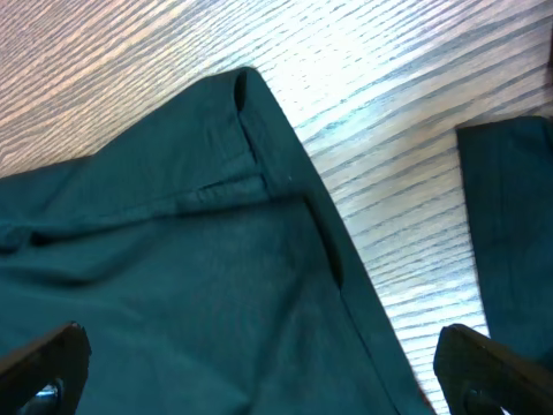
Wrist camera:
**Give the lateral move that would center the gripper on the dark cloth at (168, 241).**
Left by 6.6 centimetres.

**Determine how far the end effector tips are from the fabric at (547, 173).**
~17.9 centimetres.

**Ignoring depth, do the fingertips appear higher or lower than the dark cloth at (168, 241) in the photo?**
Lower.

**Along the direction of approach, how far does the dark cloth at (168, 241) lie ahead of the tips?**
~15.5 centimetres.

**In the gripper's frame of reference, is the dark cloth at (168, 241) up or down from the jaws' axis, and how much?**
Down by 5.9 centimetres.

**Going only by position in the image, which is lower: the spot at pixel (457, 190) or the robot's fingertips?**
The robot's fingertips.

